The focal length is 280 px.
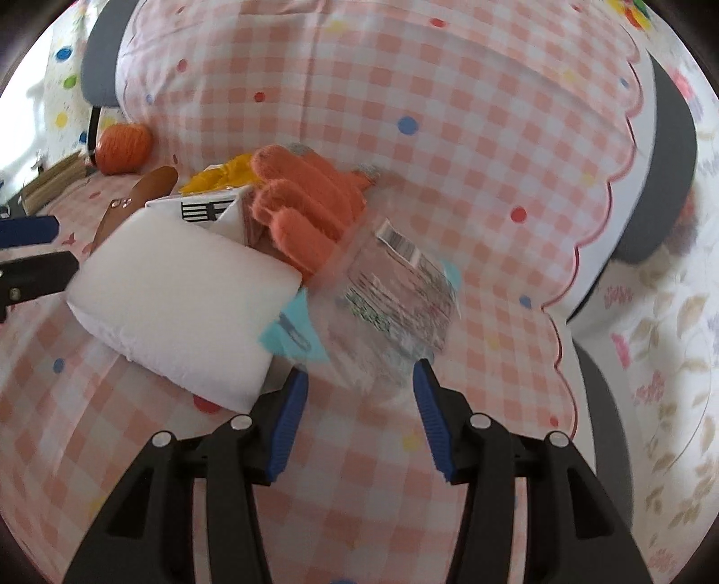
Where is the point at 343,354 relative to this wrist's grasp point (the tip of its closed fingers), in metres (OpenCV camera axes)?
(-0.009, -0.010, 0.011)

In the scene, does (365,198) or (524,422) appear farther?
(365,198)

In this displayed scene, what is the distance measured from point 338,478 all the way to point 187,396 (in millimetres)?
73

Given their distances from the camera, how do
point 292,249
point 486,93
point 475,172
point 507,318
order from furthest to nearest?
point 507,318 → point 475,172 → point 486,93 → point 292,249

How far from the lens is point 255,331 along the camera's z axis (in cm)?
9.9

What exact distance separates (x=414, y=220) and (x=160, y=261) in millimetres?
193

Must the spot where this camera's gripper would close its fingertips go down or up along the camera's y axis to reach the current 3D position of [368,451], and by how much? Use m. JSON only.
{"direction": "down", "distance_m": 0.030}

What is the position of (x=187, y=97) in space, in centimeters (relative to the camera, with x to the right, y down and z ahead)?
(-16.2, -19.4, 16.9)

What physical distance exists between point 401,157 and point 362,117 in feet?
0.146

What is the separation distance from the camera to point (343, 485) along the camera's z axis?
0.321 ft

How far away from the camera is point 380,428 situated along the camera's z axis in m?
0.120

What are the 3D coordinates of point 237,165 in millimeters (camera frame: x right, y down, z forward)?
(-92, -104, 176)

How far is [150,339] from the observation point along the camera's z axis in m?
0.084

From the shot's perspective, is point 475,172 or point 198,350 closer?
point 198,350

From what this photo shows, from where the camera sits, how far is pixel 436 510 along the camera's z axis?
0.321 feet

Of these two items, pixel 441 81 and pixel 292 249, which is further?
pixel 441 81

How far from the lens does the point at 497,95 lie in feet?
0.459

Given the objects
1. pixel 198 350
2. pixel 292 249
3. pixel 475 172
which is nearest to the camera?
pixel 198 350

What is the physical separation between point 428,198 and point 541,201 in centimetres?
9.8

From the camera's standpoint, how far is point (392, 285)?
155 millimetres

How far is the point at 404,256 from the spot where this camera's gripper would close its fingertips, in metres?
0.081

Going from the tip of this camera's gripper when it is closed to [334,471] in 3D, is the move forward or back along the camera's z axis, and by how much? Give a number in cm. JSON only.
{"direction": "back", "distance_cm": 2.8}

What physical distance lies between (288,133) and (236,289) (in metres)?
0.167

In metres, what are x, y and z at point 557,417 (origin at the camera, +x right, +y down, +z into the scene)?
(0.141, 0.082, 0.147)

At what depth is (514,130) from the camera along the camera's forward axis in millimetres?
154

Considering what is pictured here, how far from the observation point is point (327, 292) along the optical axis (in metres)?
0.123

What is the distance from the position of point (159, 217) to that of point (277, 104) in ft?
0.468
